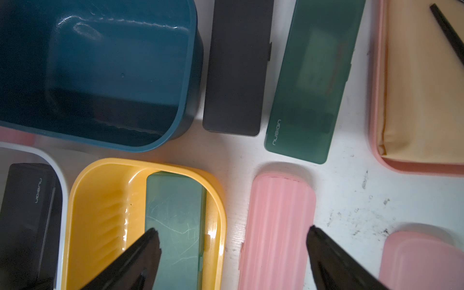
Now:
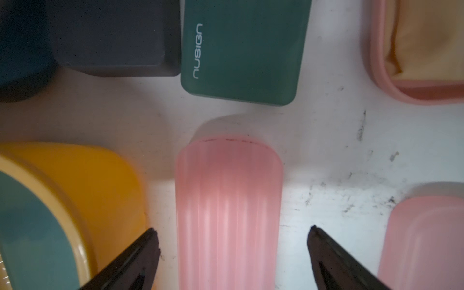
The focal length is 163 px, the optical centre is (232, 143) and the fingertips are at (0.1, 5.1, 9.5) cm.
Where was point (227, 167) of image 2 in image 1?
[282, 194]
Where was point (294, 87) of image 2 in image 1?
[326, 155]
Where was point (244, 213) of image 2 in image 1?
[289, 225]
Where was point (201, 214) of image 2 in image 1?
[262, 222]
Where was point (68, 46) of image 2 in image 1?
[211, 121]
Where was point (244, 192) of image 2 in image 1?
[290, 211]
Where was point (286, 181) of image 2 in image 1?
[315, 208]
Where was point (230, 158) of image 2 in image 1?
[284, 189]
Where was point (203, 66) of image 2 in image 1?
[278, 139]
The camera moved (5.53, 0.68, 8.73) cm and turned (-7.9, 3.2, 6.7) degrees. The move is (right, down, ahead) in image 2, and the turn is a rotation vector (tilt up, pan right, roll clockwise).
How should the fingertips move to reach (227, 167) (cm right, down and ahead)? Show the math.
Match in image 1: (282, 194)
Lens distortion: small
Corrected for the turn = (282, 194) rotated by (7.9, -3.2, -6.7) degrees = (275, 164)
Shift in x = 275 - 227 = 48 px
Pixels from centre = 275 - 232 = 43 px
Depth = (focal length * move right - pixels from centre * move ahead) / shift = (163 * 5.53 - 43 * 8.73) / 48 = (901.39 - 375.39) / 48 = 526 / 48 = 11.0 cm
Right of the camera = (x - centre x) * depth / focal length = (227 - 232) * 11.0 / 163 = -0.3 cm
Down from the camera = (y - centre y) * depth / focal length = (167 - 143) * 11.0 / 163 = 1.6 cm
Offset = (right, down, depth) - fingertips = (-0.3, 1.6, 11.0) - (0.1, 5.1, 9.5) = (-0.4, -3.5, 1.5) cm
Between the fingers? no
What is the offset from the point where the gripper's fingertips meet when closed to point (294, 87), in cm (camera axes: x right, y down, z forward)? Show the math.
Match in image 1: (326, 155)
Lens distortion: small, but non-square pixels can throw off triangulation
Depth: about 9.4 cm
Right of the camera: about 3.6 cm
Down from the camera: about -3.0 cm
Offset = (right, down, depth) - fingertips = (3.6, -3.0, 9.4) - (0.1, 5.1, 9.5) = (3.5, -8.1, -0.1) cm
Between the fingers? no
